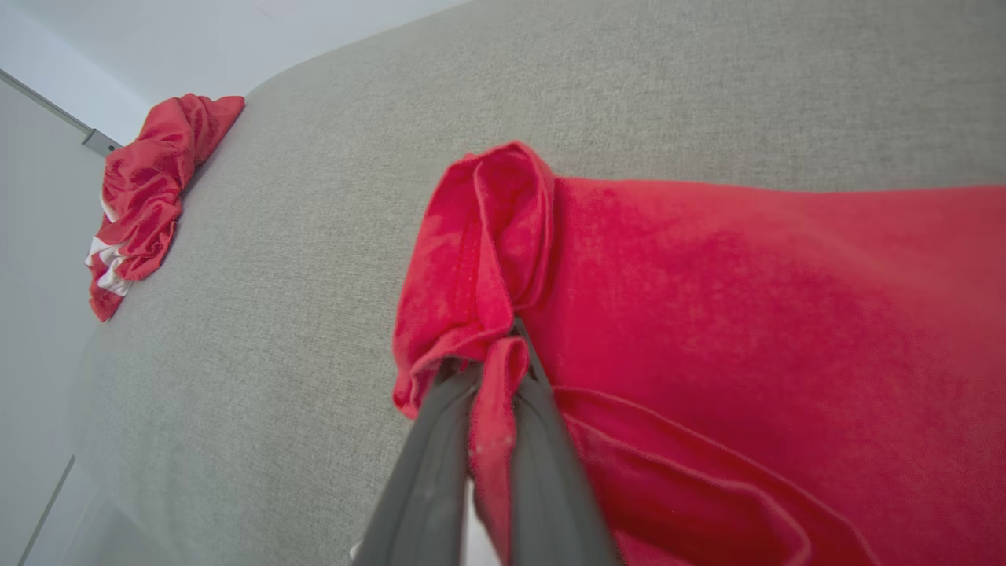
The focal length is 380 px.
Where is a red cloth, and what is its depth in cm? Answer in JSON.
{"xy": [152, 166], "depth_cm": 36.2}
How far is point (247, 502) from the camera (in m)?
0.20
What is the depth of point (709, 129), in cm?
15.2
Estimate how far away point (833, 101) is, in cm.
13.5
